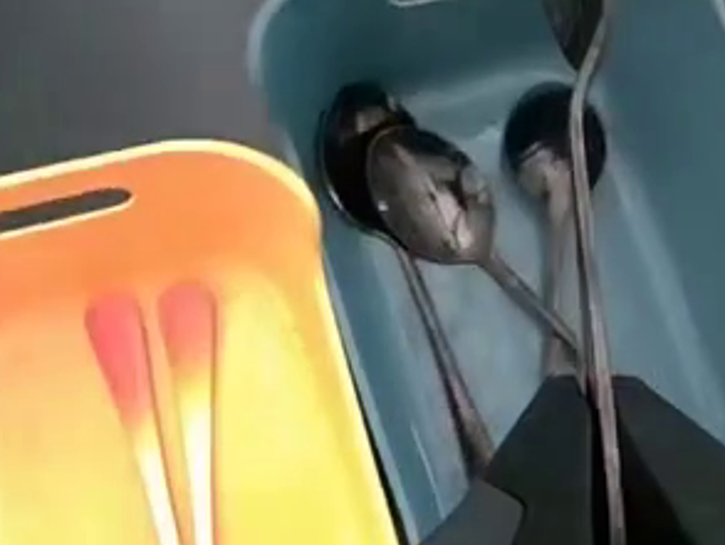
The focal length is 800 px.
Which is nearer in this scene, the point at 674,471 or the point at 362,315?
the point at 674,471

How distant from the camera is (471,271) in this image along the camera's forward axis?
0.296 m

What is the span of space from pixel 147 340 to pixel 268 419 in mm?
49

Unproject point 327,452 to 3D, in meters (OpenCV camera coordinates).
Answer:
(-0.010, 0.060, 0.274)

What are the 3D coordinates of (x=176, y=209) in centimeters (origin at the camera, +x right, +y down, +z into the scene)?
(-5.3, -1.9, 25.4)

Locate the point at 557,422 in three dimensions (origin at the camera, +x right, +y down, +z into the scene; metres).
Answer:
(0.022, 0.017, 0.088)

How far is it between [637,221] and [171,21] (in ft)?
0.632

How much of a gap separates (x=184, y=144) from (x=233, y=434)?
10.4 centimetres

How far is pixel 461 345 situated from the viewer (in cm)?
28.9

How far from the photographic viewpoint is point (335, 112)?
0.288 m

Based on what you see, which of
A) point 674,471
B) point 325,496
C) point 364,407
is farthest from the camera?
point 325,496

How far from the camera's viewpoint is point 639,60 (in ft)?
0.914

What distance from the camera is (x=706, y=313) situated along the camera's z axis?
28.2 cm

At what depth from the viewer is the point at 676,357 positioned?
0.285 meters

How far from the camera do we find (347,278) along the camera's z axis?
11.59 inches

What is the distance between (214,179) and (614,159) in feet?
0.496

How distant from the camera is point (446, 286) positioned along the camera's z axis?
0.967 ft

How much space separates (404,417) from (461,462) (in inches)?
1.00

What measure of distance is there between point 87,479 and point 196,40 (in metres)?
0.163

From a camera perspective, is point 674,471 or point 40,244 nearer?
point 674,471

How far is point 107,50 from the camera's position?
0.323 metres

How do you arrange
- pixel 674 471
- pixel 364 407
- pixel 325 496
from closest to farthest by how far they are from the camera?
pixel 674 471
pixel 364 407
pixel 325 496

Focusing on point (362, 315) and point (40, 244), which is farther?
point (362, 315)
